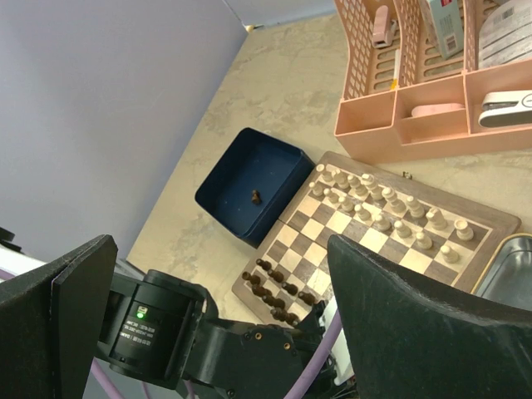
The distance from the gripper fingertips to the board located at (x=314, y=218) is what? (in meters)
0.437
